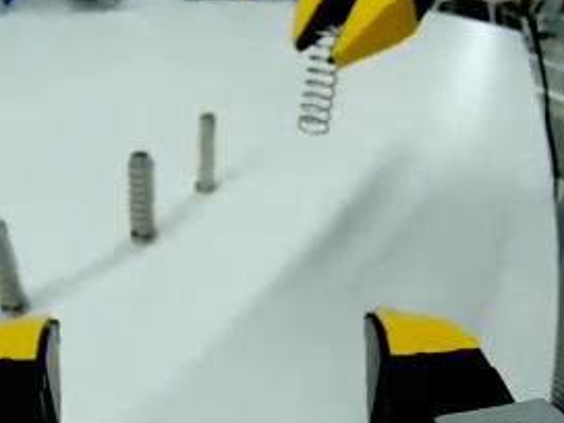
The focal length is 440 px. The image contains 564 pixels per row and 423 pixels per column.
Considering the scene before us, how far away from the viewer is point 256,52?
0.680 metres

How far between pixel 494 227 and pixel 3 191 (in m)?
0.367

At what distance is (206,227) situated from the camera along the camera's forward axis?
0.283 meters

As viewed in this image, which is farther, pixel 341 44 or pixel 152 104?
pixel 152 104

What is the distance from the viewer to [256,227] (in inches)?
11.41

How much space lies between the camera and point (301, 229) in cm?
29.4

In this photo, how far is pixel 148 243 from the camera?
0.260 meters

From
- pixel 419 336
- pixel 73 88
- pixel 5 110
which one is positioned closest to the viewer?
pixel 419 336

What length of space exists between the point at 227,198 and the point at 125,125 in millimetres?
152

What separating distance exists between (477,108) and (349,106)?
0.195m

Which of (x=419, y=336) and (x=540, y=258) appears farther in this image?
(x=540, y=258)

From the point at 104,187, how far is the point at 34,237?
0.073 metres

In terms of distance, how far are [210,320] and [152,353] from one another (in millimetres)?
35

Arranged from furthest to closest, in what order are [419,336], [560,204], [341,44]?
[560,204] → [341,44] → [419,336]

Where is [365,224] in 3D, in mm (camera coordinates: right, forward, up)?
(58, 304, -11)

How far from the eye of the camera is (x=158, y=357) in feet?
0.633

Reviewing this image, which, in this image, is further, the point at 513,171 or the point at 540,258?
the point at 513,171

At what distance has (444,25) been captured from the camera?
119.8 centimetres

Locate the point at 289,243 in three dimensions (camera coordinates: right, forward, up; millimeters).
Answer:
(5, 278, -20)

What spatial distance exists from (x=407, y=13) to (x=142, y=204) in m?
0.176

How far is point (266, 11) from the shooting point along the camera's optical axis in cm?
107.8

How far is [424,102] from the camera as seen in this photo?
0.540m

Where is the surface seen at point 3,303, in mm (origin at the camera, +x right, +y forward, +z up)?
(-135, 186, -54)
